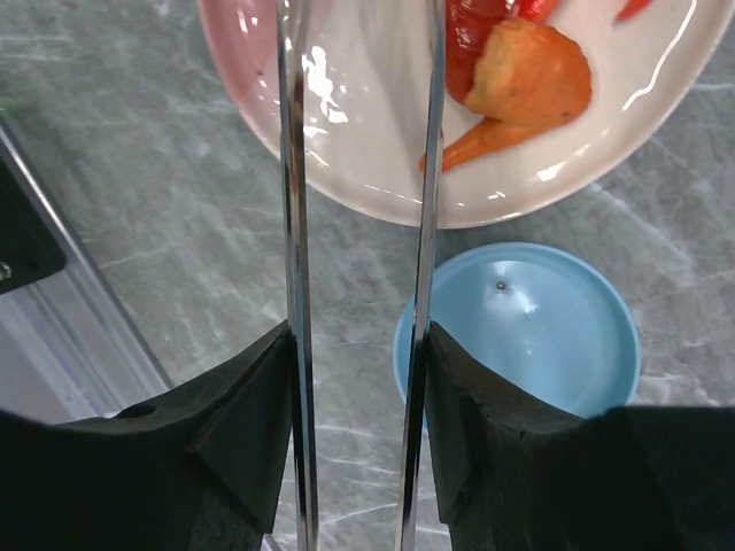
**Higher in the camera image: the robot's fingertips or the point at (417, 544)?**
In the camera image, the robot's fingertips appear higher than the point at (417, 544).

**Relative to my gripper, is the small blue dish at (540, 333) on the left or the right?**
From what I can see, right.

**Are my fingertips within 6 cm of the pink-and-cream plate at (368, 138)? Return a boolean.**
False

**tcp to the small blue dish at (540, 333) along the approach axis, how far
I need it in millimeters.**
43 mm forward.

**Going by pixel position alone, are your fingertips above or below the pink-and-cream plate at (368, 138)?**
The fingertips appear below the pink-and-cream plate at (368, 138) in the picture.

